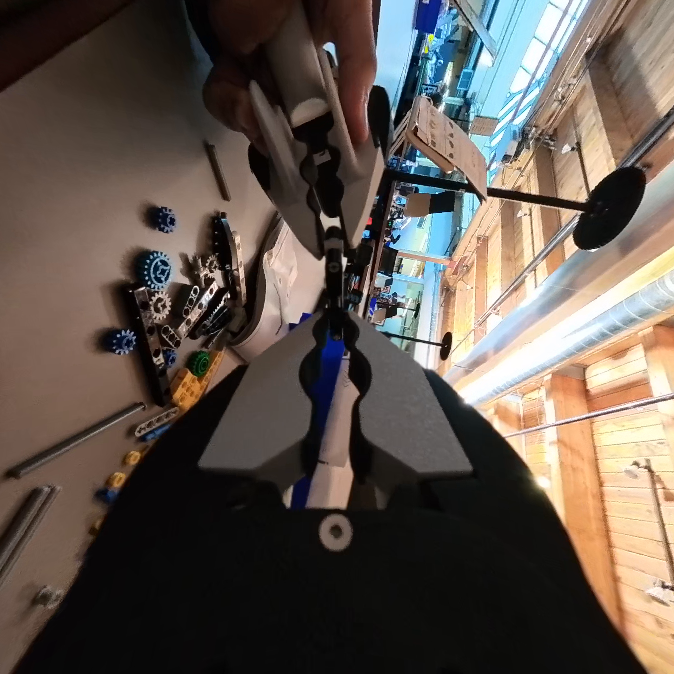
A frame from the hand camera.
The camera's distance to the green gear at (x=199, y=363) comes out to 0.22 meters.
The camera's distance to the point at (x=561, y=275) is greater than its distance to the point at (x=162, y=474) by 2.72 meters.
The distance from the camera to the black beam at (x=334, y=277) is 0.12 meters.
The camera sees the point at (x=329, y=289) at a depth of 0.13 meters.
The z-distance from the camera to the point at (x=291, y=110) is 0.16 meters.
